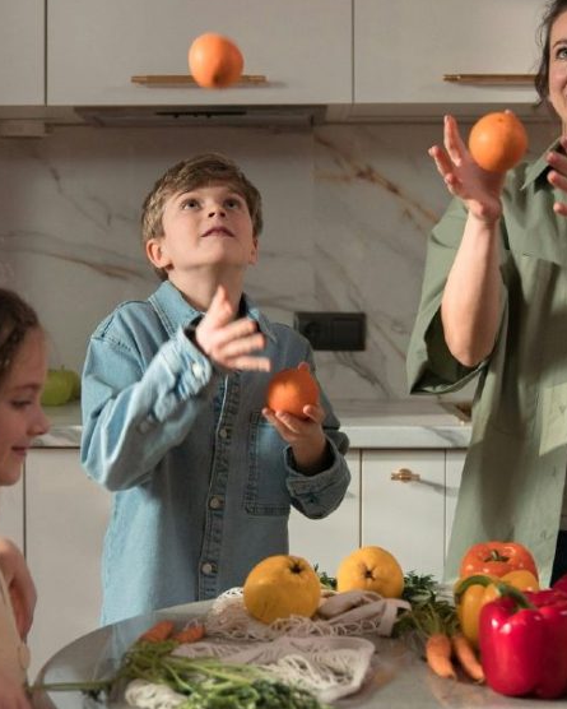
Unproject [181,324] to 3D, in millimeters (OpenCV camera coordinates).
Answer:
(-135, -40, 1875)

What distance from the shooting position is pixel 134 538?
6.15 feet

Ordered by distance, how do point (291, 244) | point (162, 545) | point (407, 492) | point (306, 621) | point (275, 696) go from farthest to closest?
point (291, 244), point (407, 492), point (162, 545), point (306, 621), point (275, 696)

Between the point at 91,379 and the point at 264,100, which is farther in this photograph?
the point at 264,100

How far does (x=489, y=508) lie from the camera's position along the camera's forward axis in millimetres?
1947

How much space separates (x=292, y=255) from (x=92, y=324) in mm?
501

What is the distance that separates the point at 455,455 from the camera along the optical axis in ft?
9.02

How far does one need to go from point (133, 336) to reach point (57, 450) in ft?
3.07

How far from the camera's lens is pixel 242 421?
1.93 meters

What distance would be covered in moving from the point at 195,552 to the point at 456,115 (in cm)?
162

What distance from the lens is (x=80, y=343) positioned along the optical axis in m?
3.34

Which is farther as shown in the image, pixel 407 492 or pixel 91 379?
pixel 407 492

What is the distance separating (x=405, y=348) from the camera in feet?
10.9

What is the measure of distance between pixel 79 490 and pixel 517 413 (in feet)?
3.68

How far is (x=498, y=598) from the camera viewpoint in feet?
4.21

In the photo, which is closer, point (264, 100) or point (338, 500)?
point (338, 500)

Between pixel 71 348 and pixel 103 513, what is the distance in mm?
660

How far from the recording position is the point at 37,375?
1.33 metres

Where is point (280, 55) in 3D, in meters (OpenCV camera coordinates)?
(-0.01, -0.63, 2.98)

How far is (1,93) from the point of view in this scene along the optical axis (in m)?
2.99

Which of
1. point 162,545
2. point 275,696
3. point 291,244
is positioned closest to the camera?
point 275,696

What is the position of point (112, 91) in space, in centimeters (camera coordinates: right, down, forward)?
(-36, -56, 299)

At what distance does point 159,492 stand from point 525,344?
54 cm
